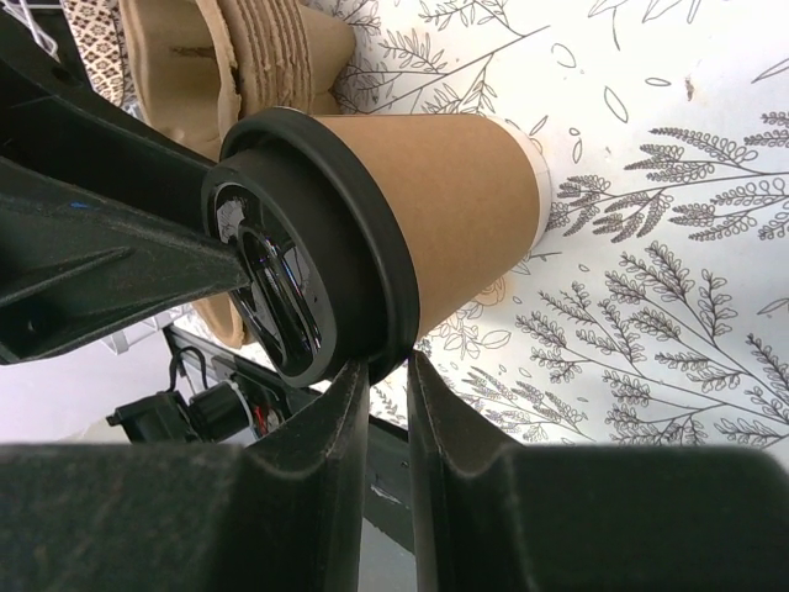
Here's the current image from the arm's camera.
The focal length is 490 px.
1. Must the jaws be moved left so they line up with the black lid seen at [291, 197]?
yes
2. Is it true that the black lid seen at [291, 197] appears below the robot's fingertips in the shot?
No.
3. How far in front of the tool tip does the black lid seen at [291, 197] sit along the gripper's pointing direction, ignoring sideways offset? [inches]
0.6 in forward.
